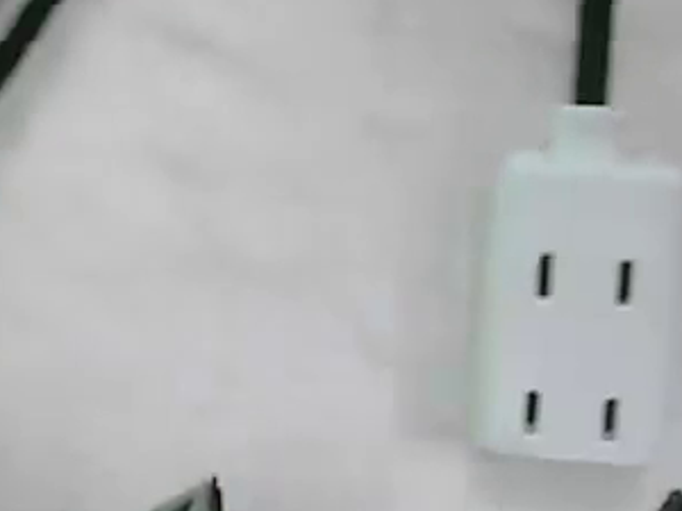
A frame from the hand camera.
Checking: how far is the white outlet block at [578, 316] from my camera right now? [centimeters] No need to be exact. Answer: about 18cm
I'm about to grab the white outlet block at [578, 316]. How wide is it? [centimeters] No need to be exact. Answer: about 3cm
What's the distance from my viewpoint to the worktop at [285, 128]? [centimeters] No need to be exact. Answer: about 18cm
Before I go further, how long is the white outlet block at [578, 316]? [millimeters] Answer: about 61mm
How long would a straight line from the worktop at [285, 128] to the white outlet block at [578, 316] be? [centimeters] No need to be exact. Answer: about 6cm
